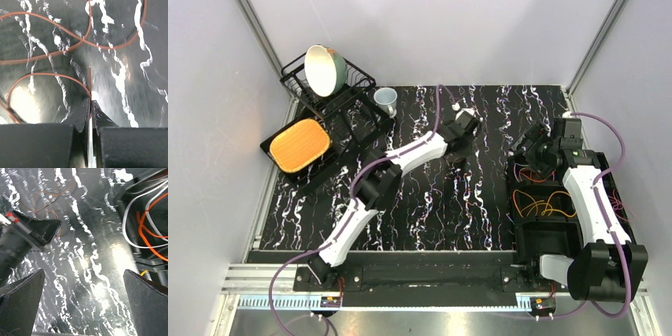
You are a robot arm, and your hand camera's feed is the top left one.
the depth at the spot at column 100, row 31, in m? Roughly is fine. 0.15 meters
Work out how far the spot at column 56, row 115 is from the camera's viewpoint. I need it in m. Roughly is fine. 0.16 meters
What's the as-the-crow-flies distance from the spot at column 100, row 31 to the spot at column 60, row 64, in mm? 56 millimeters
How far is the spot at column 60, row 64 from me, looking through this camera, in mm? 149 millimeters
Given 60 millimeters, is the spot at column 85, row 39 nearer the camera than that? no
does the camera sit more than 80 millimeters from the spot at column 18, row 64 yes
